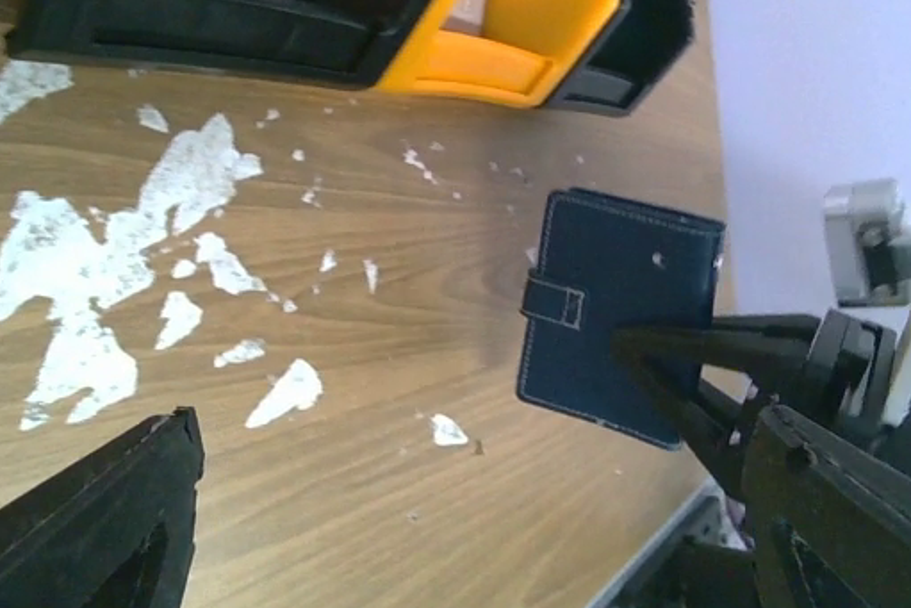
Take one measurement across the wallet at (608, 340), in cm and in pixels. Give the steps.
Real size ≈ 10.1 cm
Edge pixels: (589, 420), (643, 204)
Size in pixels = √((643 − 589)² + (420 − 204)²) = 223 px
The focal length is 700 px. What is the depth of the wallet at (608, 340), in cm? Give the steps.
Depth = focal length × real size ÷ size in pixels = 700 × 10.1 ÷ 223 = 31.7 cm
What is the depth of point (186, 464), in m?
0.093
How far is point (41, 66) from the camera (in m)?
0.189
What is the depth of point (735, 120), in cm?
78.2
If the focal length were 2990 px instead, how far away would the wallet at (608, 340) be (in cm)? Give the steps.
Depth = focal length × real size ÷ size in pixels = 2990 × 10.1 ÷ 223 = 135.4 cm
